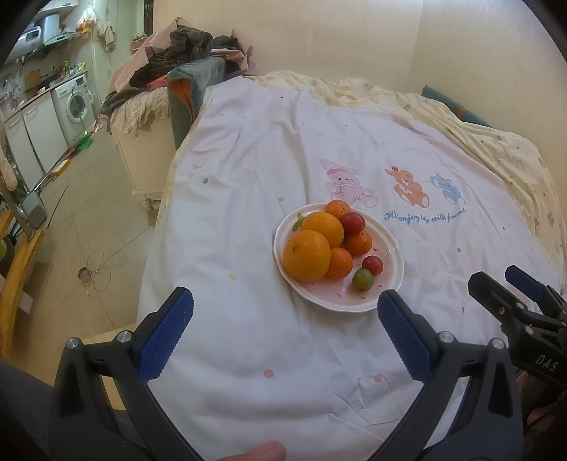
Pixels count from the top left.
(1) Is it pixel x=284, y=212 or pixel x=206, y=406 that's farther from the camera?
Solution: Pixel x=284, y=212 lies farther out.
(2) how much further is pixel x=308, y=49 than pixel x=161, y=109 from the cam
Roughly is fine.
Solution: by 631 millimetres
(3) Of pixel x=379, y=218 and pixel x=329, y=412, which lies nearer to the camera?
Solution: Pretty sure it's pixel x=329, y=412.
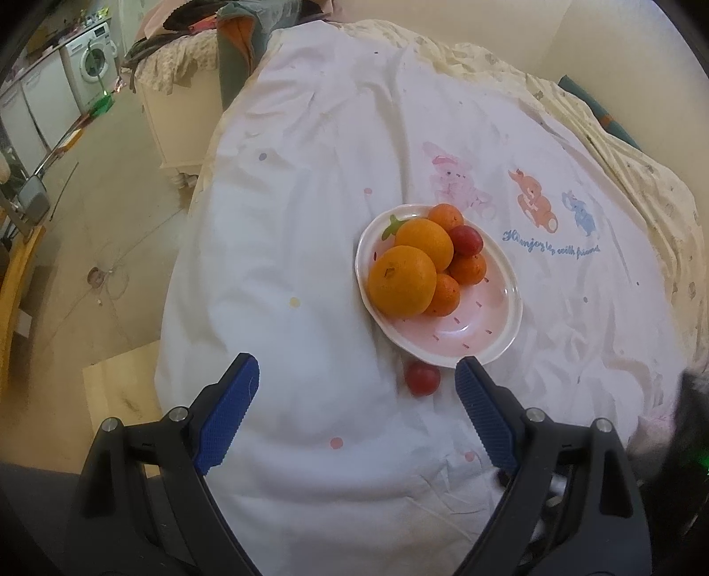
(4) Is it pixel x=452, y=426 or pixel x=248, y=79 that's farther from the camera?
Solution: Pixel x=248, y=79 lies farther out.
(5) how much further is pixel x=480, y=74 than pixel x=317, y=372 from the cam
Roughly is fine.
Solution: by 500 millimetres
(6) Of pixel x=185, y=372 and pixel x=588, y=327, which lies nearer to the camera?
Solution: Pretty sure it's pixel x=185, y=372.
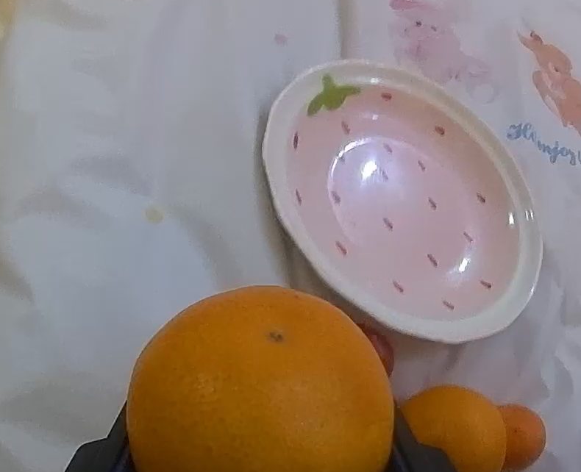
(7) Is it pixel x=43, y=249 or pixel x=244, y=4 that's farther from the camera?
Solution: Pixel x=244, y=4 lies farther out.
